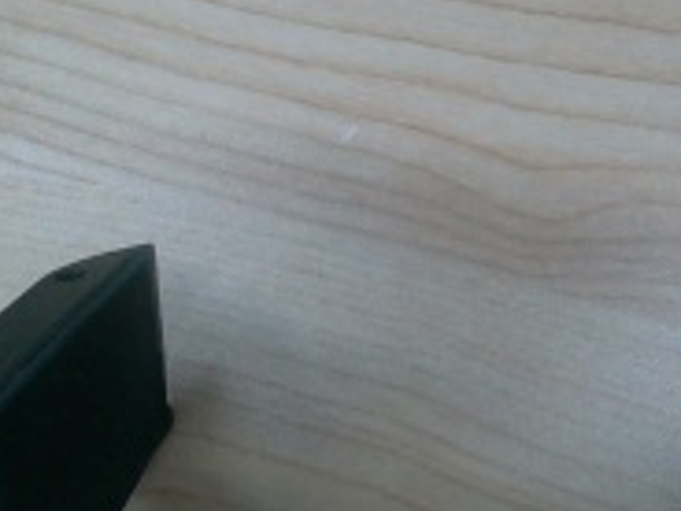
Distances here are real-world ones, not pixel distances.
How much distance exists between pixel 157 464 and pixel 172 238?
34 millimetres

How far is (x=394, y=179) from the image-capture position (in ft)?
0.41

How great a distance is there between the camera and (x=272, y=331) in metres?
0.12

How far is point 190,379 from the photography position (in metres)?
0.12

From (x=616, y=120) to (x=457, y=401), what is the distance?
5.3cm

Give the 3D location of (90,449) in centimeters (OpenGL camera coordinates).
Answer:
(-2.3, -1.8, -7.8)

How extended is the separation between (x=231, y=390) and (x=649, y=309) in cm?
6.2

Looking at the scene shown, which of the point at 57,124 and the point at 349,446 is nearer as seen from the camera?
the point at 349,446

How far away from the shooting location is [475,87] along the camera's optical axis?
13.2 centimetres

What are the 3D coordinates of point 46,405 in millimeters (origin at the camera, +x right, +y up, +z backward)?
(-25, -13, -71)

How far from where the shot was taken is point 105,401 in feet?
0.27

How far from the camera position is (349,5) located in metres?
0.14

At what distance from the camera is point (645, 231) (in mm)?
120

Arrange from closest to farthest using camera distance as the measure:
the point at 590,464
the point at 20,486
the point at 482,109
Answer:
1. the point at 20,486
2. the point at 590,464
3. the point at 482,109

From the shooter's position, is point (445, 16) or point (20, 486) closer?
point (20, 486)

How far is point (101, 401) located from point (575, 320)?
0.222 feet

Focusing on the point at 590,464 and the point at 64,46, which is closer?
the point at 590,464

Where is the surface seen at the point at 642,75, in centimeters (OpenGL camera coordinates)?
(5.0, 3.0, -13.0)

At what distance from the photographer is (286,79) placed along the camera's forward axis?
13.3 centimetres

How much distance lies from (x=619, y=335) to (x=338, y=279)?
0.04 metres

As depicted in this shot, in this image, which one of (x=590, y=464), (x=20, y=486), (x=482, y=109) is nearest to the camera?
(x=20, y=486)

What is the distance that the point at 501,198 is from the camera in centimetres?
12.4
